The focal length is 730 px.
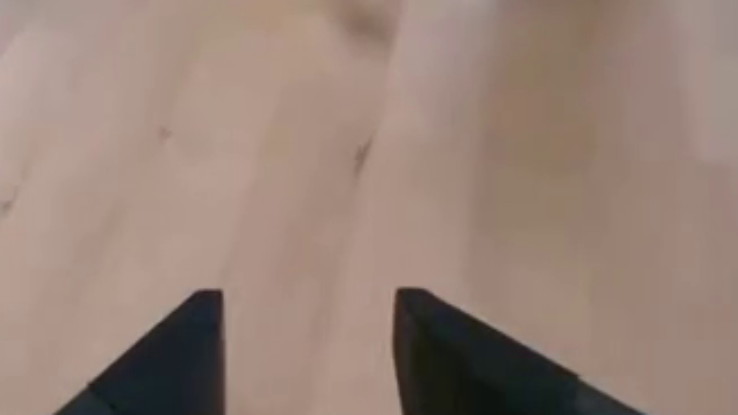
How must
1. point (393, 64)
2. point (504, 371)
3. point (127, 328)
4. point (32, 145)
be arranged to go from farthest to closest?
1. point (393, 64)
2. point (32, 145)
3. point (127, 328)
4. point (504, 371)

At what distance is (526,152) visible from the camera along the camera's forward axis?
33.3 cm

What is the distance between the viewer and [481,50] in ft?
1.23

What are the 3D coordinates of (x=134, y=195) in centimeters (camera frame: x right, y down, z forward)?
(-9.9, -0.5, 29.7)

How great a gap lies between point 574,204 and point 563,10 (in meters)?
0.14

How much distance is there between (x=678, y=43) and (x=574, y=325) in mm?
186

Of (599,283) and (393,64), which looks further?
(393,64)

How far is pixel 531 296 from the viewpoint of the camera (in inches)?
11.38

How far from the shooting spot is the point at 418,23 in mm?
382

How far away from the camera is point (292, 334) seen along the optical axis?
0.886 feet

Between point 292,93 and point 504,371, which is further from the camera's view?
point 292,93

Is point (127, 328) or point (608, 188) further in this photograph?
point (608, 188)

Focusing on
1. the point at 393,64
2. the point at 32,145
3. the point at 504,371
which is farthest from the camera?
the point at 393,64

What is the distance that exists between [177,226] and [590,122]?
0.625ft

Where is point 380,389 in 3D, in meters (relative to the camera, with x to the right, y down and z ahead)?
(0.003, 0.064, 0.262)

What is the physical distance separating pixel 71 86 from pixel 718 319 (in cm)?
28.8

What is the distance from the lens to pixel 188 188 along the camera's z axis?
30.3 cm

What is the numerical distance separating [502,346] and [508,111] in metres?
0.27

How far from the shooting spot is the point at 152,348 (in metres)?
0.08

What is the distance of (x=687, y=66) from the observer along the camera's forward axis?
0.38m

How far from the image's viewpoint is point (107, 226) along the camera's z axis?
0.29 metres

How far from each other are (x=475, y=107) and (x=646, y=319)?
119mm

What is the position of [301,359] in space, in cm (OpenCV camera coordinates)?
(-2.5, 5.5, 26.4)
